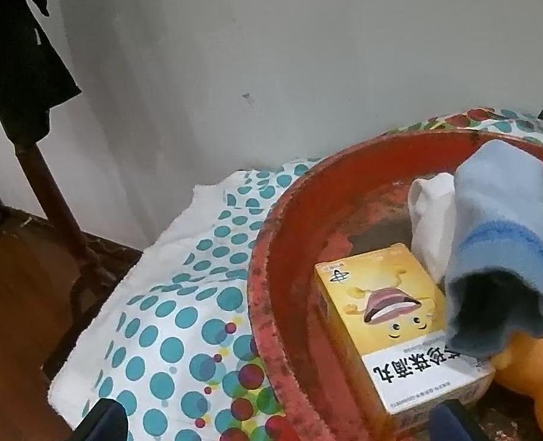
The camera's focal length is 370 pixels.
Report the point-to-point distance between the yellow box at 399,334 and the blue sock at 506,250. Round it.
About 6 cm.
Distance between the white cloth at 429,215 and the spot at 437,227 please
Round it.
I get 1 cm.
Distance, the red round basin at 280,334 to the spot at 164,313? Round it.
Estimated: 24 cm.
The yellow box at 399,334 — depth? Round it.
Maybe 14 cm.
For the white cloth at 429,215 and the blue sock at 506,250, how much farther from the camera is the first? Round it.
9 cm, approximately.
Checking: how far is the red round basin at 280,334 from my camera right now? Round it.
The depth is 15 cm.
From where the camera sits, does the spot at 145,16 lie nearer than the spot at 139,94? Answer yes or no.
Yes
